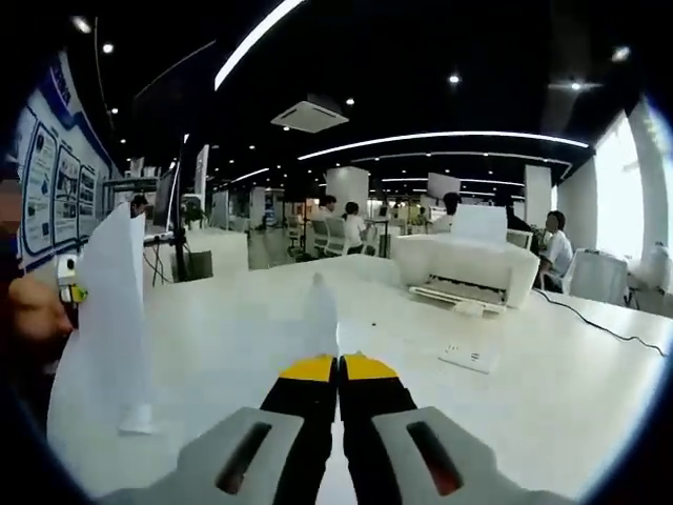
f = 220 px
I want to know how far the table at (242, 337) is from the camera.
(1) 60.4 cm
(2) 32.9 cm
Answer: 2
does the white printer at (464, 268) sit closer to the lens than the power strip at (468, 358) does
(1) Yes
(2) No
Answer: 2
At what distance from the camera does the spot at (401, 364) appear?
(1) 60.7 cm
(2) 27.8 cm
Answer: 2
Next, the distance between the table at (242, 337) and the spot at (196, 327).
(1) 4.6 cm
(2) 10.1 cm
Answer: 2
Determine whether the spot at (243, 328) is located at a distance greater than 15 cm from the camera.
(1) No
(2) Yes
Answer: 2
